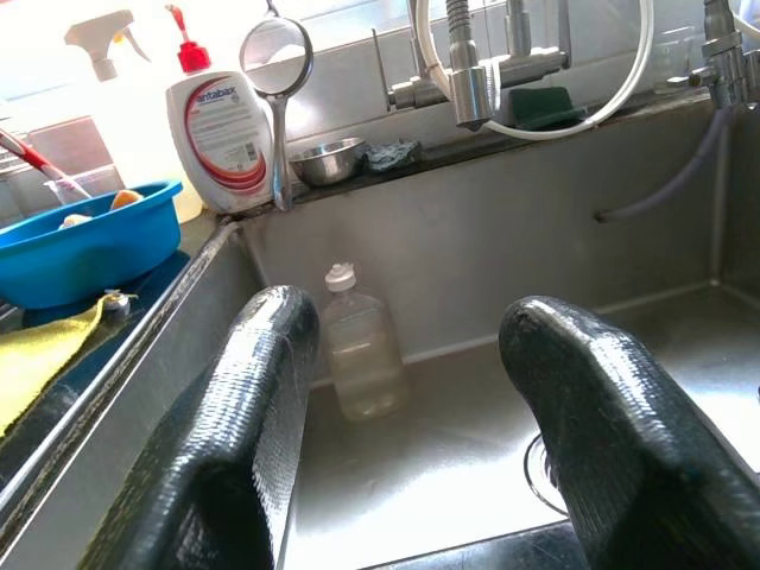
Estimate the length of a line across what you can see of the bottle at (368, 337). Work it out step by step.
Real span ≈ 7.4 cm
Endpoints: (327, 348), (392, 331)
Span in the image = √((392 − 327)² + (348 − 331)²) = 67 px
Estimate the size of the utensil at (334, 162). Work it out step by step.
Real span ≈ 7.5 cm
Endpoints: (296, 172), (365, 155)
Span in the image = √((365 − 296)² + (172 − 155)²) = 71 px
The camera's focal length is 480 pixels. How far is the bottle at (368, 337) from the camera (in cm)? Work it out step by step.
Distance from the camera = focal length × real span / span in the image = 480 × 7.4 / 67 = 53.0 cm
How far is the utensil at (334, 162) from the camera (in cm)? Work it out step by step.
Distance from the camera = focal length × real span / span in the image = 480 × 7.5 / 71 = 50.7 cm
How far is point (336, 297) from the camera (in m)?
0.469
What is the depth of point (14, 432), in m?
0.198
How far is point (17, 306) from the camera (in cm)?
35.3
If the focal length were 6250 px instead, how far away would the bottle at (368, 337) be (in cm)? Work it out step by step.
Distance from the camera = focal length × real span / span in the image = 6250 × 7.4 / 67 = 690.3 cm
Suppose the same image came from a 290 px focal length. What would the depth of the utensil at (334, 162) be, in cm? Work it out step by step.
Distance from the camera = focal length × real span / span in the image = 290 × 7.5 / 71 = 30.6 cm
